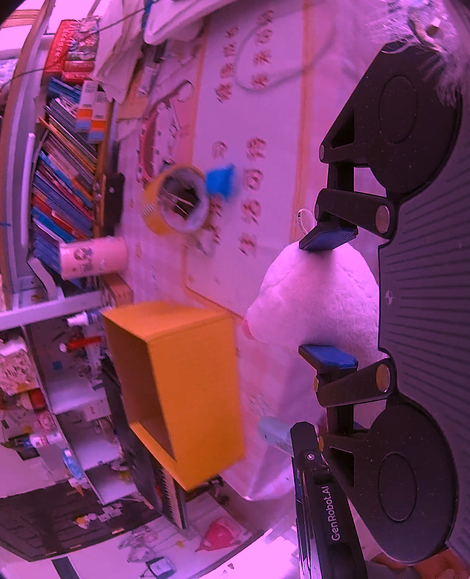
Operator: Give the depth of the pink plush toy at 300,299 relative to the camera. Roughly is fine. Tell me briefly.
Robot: Roughly 127 mm from the viewpoint.
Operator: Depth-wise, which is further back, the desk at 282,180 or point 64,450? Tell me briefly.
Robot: Farther: point 64,450
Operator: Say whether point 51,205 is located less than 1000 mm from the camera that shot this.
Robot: Yes
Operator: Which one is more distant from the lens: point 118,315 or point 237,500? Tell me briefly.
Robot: Point 237,500, I'd say.
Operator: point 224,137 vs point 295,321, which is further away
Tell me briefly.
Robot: point 224,137
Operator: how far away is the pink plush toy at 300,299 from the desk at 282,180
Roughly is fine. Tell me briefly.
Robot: Just about 168 mm.
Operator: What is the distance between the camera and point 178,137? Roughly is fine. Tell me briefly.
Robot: About 363 mm from the camera.
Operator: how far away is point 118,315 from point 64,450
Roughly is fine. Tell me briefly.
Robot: That's roughly 959 mm.
